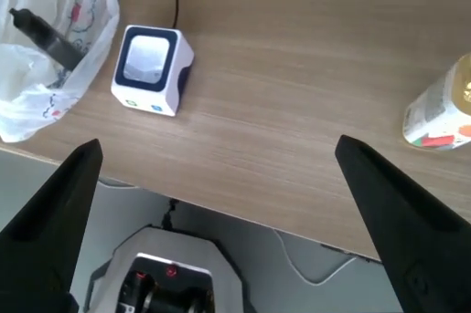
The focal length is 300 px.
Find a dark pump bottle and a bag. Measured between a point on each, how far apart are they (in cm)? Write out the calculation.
Dark pump bottle: at (30, 23), depth ~ 42.1 cm
Bag: at (32, 89), depth ~ 43.4 cm
Offset in the image plane ~ 9.2 cm
Depth offset = 43.4 - 42.1 = 1.3 cm
Total distance = sqrt(offset in the image plane**2 + depth offset**2) = sqrt(9.2**2 + 1.3**2) = 9.3 cm
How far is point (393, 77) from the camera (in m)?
0.399
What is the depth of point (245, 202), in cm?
41.7
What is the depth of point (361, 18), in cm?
42.9
